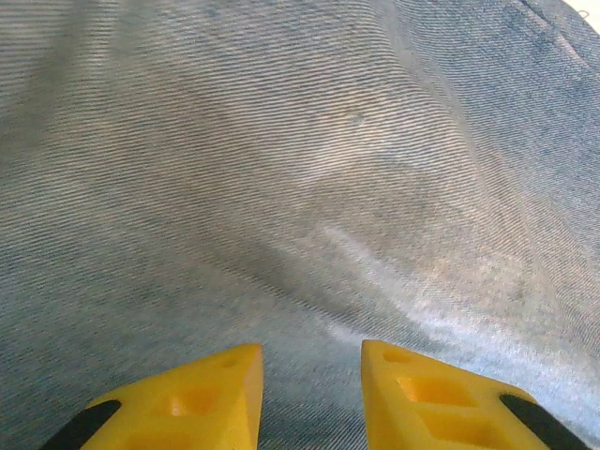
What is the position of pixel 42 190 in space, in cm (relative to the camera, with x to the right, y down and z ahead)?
(-7.2, -1.0, 10.0)

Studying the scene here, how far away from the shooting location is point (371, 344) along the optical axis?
87mm

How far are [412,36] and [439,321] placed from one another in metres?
0.117

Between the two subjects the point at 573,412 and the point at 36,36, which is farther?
the point at 573,412

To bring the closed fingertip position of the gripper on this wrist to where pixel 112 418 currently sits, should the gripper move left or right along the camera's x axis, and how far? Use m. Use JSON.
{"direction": "left", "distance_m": 0.033}

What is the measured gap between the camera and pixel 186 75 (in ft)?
0.363

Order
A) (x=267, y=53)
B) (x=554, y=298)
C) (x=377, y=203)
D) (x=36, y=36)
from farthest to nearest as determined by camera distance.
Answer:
(x=554, y=298) → (x=377, y=203) → (x=267, y=53) → (x=36, y=36)

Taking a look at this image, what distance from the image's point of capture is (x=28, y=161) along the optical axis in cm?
9.8

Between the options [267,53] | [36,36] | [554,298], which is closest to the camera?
[36,36]

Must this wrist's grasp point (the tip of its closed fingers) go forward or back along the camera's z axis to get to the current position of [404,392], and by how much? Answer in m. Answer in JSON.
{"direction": "back", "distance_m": 0.027}

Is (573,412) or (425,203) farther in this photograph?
(573,412)

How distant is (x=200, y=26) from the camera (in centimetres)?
11.0

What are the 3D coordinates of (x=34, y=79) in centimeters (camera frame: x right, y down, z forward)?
(-7.2, -3.9, 9.7)

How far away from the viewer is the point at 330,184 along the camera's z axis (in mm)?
132

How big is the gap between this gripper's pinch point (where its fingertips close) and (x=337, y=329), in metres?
0.046

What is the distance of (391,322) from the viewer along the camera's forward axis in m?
0.149

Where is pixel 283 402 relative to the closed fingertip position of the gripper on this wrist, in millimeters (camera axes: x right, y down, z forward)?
(-9, 29, 37)

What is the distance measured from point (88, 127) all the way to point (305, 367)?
0.106 m

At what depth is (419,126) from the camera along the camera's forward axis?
5.67 inches

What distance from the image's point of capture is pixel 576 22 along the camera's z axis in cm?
17.1

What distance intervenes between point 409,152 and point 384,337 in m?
0.075

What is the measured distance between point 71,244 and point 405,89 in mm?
126

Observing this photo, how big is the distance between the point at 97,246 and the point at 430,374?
95mm

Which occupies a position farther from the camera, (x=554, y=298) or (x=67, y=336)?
(x=554, y=298)

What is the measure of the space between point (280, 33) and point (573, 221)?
0.171 m

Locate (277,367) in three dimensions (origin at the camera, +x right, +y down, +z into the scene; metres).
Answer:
(-0.009, 0.050, 0.129)

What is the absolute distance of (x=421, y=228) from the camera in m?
0.149
